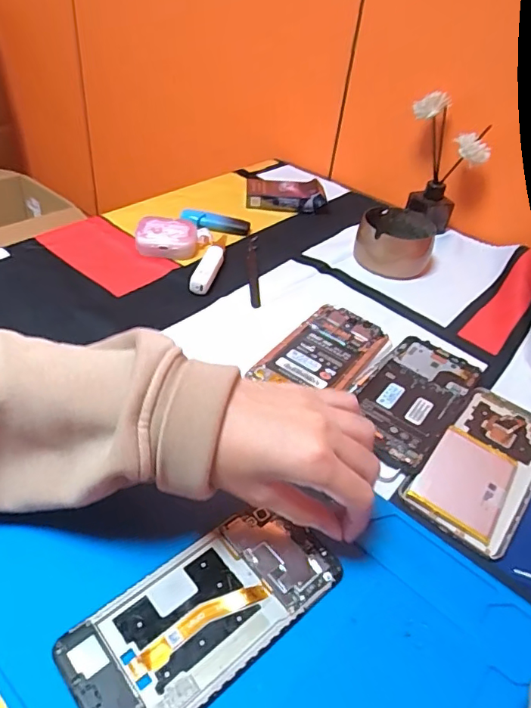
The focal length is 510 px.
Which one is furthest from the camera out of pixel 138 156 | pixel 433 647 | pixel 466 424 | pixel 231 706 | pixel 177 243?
pixel 138 156

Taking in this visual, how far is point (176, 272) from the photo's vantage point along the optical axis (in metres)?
0.54

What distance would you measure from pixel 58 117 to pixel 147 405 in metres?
1.69

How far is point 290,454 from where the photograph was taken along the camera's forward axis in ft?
0.83

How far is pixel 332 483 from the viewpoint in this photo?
25.6cm

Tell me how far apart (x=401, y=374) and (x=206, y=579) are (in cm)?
23.5

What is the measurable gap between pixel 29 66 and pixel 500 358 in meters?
1.67

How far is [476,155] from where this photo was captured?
601mm

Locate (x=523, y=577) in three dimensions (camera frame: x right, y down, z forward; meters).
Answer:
(0.155, 0.134, 0.308)

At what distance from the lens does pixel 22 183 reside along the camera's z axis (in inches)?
42.88

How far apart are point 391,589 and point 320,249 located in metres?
0.41

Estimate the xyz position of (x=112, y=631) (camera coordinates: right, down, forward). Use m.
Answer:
(-0.080, 0.145, 0.267)

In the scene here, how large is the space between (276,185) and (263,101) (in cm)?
93.4

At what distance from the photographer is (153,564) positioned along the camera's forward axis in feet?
0.96

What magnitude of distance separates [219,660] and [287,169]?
69.2 cm

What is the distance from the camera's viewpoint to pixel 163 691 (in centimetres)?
24.9

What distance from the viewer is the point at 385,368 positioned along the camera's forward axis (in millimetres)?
441

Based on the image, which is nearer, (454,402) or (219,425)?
(219,425)

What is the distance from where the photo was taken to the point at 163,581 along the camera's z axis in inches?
11.41

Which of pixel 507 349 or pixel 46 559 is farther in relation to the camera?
pixel 507 349

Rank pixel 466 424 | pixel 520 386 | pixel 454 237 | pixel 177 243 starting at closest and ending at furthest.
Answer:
pixel 466 424 → pixel 520 386 → pixel 177 243 → pixel 454 237

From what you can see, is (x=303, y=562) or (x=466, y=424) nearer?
(x=303, y=562)

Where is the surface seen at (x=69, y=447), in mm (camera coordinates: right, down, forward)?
(-104, 49, 270)
